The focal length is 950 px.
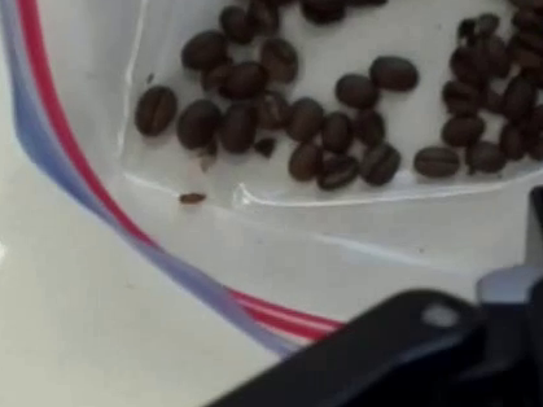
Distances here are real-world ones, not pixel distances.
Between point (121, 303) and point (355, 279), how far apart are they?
5.4 centimetres

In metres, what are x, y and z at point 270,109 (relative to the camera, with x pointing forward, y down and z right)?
(0.212, -0.021, 0.000)

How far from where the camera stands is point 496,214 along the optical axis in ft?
0.762

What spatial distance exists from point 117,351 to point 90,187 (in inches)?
1.54

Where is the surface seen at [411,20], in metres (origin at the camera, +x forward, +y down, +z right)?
(0.216, -0.042, 0.032)

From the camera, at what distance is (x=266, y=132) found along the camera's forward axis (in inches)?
8.49

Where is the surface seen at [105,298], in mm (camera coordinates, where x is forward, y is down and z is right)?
(220, 21, -36)

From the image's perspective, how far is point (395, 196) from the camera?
0.742 ft

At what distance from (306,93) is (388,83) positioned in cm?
1.9

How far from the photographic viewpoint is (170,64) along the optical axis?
8.23 inches

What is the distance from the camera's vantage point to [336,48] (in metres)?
0.215

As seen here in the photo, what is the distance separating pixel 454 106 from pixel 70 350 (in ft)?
0.339

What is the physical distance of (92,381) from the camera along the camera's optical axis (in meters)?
0.225

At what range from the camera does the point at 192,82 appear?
0.691 ft

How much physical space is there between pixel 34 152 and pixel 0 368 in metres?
0.049

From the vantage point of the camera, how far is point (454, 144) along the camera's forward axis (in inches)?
8.82

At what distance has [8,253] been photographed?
214mm

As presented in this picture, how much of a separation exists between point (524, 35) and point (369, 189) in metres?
0.052
